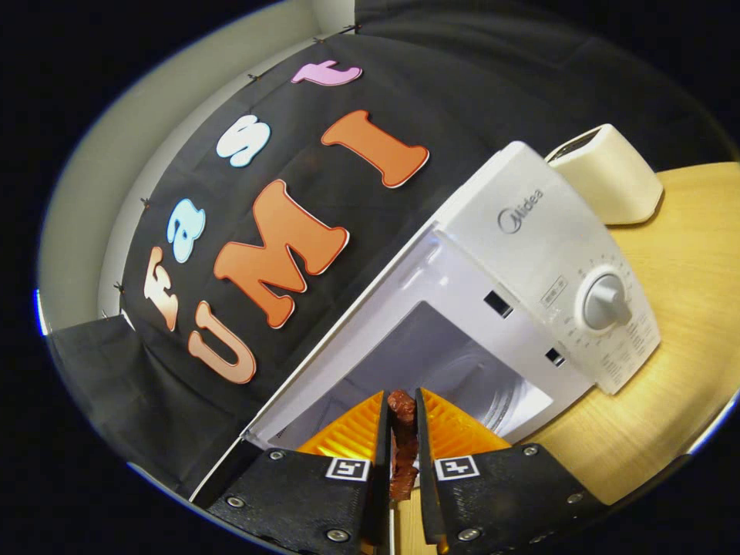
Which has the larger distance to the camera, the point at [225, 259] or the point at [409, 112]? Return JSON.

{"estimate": "point at [225, 259]"}

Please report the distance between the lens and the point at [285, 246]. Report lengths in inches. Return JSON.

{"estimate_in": 23.6}

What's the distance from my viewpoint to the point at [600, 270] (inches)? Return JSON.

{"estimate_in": 4.0}

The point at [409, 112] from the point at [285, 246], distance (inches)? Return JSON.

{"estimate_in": 20.7}

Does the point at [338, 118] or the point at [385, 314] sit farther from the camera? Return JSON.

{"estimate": "point at [338, 118]"}

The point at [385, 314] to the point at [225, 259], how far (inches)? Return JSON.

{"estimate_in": 25.5}

